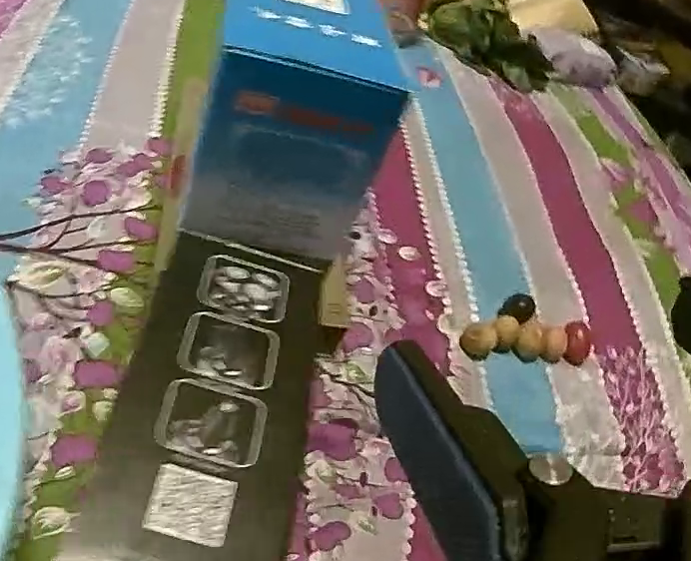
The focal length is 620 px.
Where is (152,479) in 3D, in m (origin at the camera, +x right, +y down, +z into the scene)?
(-0.062, 0.070, 0.198)

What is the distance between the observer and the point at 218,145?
0.258 meters

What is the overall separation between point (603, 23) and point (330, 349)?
1381 millimetres

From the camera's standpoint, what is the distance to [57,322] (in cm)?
32.5

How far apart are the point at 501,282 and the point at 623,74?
3.828 feet

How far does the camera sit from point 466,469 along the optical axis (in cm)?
9.0

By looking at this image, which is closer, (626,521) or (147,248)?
(626,521)

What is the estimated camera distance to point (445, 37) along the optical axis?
788 mm

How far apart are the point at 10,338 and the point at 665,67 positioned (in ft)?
5.416

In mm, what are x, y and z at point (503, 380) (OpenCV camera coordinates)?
(118, 74, 437)

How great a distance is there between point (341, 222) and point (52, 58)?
367 millimetres

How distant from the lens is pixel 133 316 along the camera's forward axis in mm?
351

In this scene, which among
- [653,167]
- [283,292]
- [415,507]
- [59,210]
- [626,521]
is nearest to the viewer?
[626,521]

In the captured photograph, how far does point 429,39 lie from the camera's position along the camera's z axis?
0.787 metres

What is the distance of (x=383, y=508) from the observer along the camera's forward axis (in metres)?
0.330

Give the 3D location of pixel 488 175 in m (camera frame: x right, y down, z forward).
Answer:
(0.146, -0.099, 0.600)

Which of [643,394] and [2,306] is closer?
[2,306]

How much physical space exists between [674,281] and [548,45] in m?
0.419

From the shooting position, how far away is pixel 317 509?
0.322m

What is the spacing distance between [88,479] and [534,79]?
783 millimetres

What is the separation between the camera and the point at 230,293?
267 mm

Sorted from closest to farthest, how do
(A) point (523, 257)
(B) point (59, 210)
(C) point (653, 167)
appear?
(B) point (59, 210) < (A) point (523, 257) < (C) point (653, 167)

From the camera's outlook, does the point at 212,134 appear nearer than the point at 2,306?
No
